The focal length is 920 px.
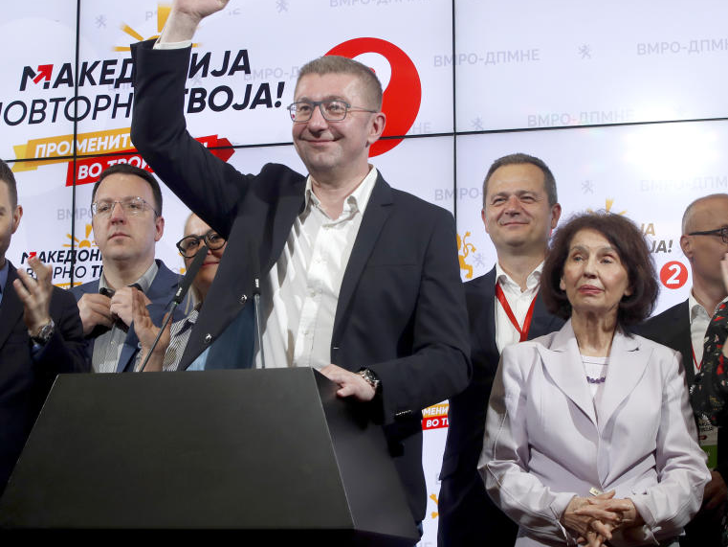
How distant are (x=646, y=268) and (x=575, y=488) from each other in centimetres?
68

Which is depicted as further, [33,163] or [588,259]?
[33,163]

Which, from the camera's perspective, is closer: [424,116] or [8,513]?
[8,513]

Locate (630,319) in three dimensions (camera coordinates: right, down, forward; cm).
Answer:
(75, 13, 256)

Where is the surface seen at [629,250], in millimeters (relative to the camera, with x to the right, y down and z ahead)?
(745, -64, 2556)

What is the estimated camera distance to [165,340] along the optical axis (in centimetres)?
287

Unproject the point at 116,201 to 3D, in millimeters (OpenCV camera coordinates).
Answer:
(-985, -285, 3652)

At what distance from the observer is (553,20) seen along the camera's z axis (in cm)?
456

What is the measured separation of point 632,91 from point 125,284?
2.56 meters

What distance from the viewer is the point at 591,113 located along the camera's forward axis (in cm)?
445

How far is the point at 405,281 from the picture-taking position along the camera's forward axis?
2.01m

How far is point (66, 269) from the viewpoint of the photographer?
4879 millimetres

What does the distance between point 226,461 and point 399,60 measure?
3.64m

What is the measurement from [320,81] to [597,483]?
46.6 inches

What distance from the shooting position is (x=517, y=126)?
178 inches

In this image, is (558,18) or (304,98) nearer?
(304,98)

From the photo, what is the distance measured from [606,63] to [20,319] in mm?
3067

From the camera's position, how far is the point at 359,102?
2129mm

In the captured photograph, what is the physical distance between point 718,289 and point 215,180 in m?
1.88

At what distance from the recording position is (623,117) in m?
4.44

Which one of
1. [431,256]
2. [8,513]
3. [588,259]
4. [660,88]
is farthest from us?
[660,88]

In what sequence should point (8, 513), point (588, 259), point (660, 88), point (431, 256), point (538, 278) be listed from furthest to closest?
point (660, 88) → point (538, 278) → point (588, 259) → point (431, 256) → point (8, 513)

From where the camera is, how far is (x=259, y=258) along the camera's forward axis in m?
2.03
